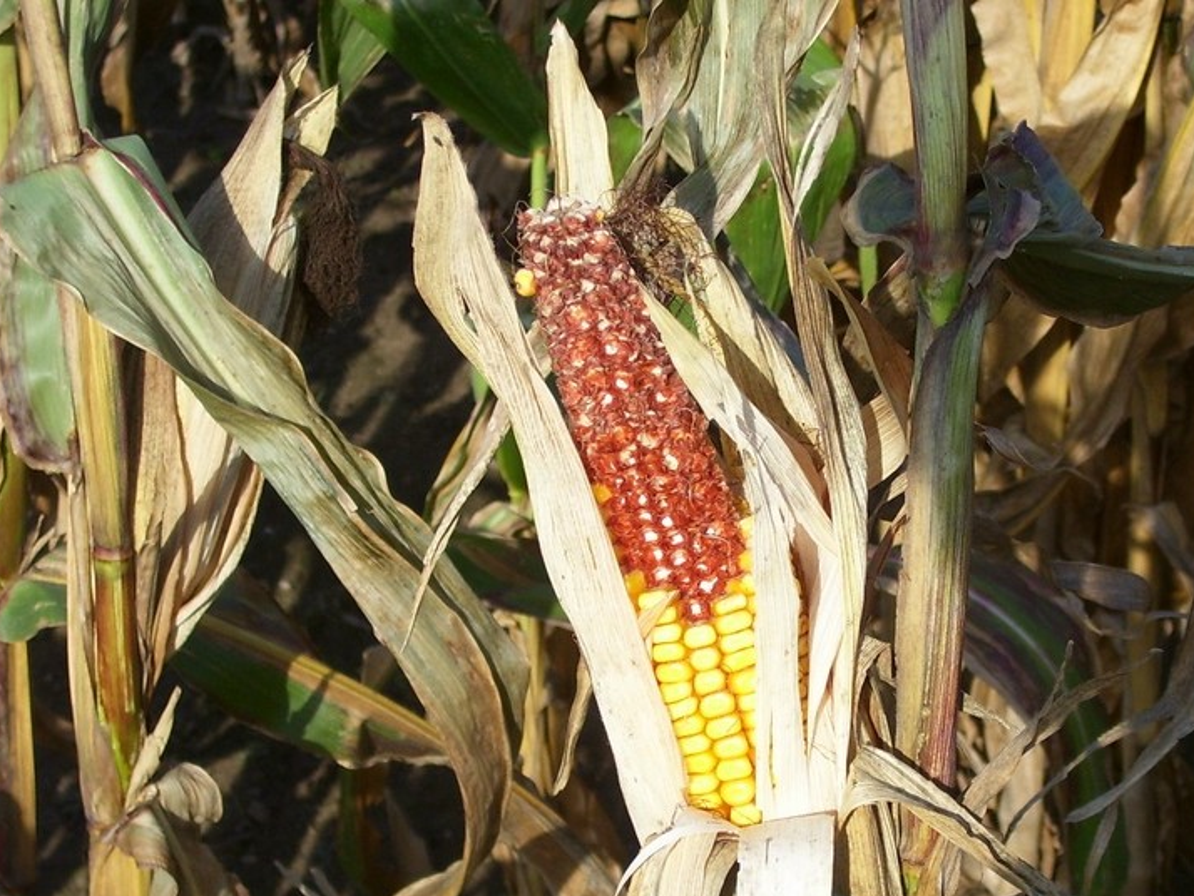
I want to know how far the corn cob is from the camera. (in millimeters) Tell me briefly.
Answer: Roughly 677 mm.
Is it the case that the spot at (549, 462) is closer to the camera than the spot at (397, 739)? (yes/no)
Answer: yes
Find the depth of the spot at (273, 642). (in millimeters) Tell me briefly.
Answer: About 893 mm from the camera.
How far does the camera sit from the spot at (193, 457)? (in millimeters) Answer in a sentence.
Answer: The depth is 782 mm.
